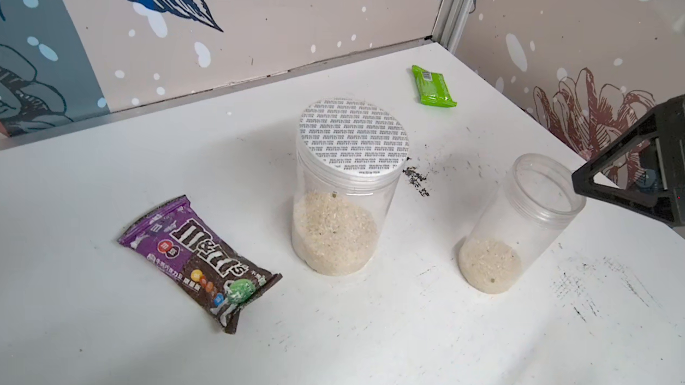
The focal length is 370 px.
| true length of the wider jar at (353,143) (centimetres) | 14.1 |
| the slim jar at (535,204) width (real) (centimetres) | 5.9 |
| object width the wider jar at (353,143) (centimetres) | 7.3 |
| shallower of the purple packet at (168,236) and the candy packet at (433,92) | purple packet |
